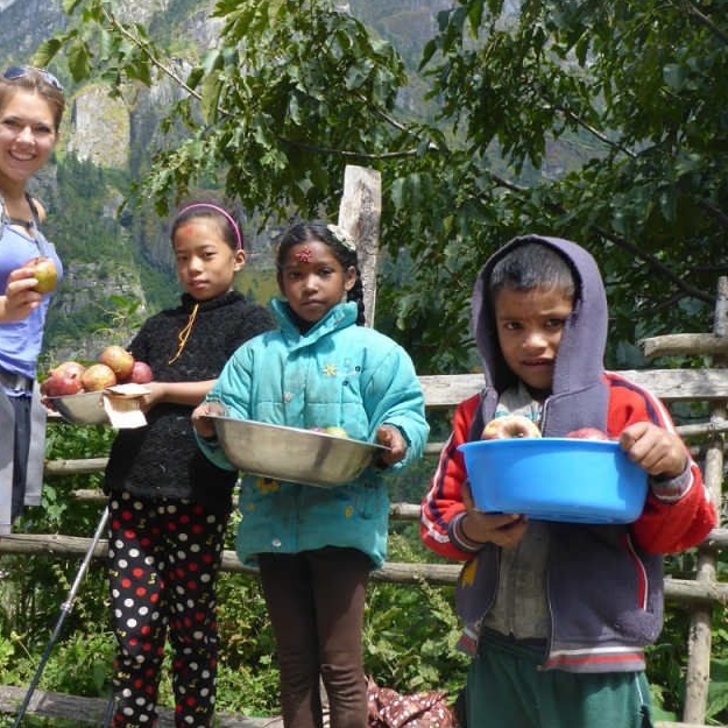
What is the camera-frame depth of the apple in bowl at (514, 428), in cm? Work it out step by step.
Edge pixels: (481, 435), (541, 433)
Actual span parallel to the image plane ≈ 11.0 cm
Span in the image = √((541 - 481)² + (435 - 433)²) = 60 px
Focal length ≈ 930 px
Depth = focal length × actual span / span in the image = 930 × 11.0 / 60 = 170.5 cm
